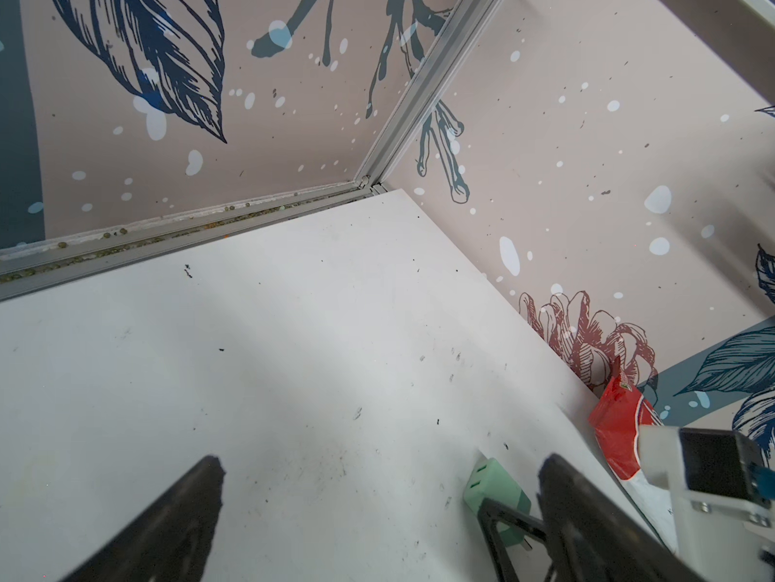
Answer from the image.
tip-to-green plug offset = Right: 3.8 in, then down: 6.7 in, then forward: 4.3 in.
